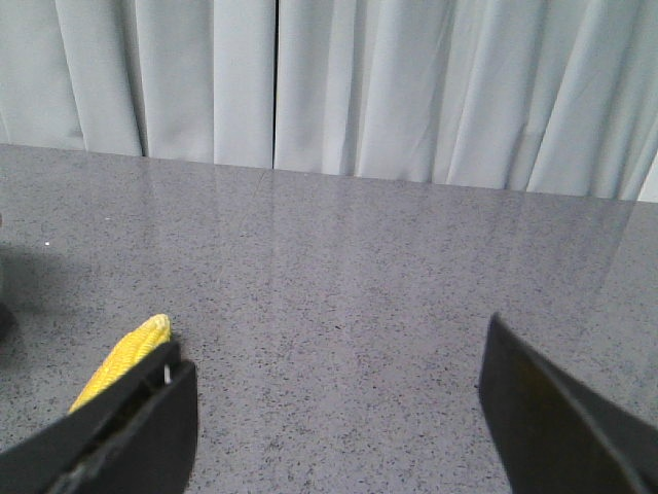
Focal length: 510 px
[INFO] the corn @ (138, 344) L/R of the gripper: Left.
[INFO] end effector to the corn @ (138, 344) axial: 0.218 metres.
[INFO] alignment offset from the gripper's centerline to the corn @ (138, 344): Left 0.140 metres, down 0.132 metres.
